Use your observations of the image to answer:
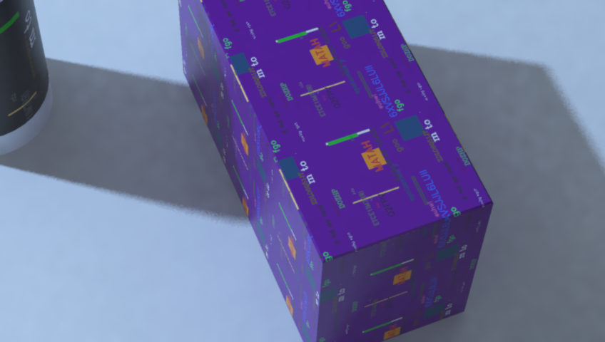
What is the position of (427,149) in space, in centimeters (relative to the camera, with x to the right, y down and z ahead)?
(4.8, -0.8, 58.3)

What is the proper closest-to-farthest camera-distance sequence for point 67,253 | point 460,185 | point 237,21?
point 460,185 → point 237,21 → point 67,253

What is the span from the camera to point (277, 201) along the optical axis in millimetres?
598

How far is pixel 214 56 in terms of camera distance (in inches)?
24.70

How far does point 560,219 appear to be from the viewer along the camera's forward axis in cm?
67.8

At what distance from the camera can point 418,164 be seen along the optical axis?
57.9 centimetres

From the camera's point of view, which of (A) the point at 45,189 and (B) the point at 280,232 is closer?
(B) the point at 280,232

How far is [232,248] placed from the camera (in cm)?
66.6

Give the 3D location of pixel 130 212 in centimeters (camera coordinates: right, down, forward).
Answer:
(-7.6, 1.9, 67.4)

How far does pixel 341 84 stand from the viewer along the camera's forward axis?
59.7 cm

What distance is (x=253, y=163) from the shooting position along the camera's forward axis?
621 mm

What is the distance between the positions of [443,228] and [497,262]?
100mm

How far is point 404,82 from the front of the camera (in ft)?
1.964

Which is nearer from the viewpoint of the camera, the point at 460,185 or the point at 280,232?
the point at 460,185

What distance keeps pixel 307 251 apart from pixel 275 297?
0.270 ft

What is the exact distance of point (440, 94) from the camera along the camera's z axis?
0.711 metres

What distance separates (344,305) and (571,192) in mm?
144

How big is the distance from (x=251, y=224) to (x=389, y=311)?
0.275 feet

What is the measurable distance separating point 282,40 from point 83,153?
0.130 metres

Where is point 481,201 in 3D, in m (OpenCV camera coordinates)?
(0.067, 0.011, 0.572)

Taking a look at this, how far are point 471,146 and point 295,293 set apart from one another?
0.408 ft

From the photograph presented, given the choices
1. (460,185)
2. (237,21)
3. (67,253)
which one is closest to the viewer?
(460,185)
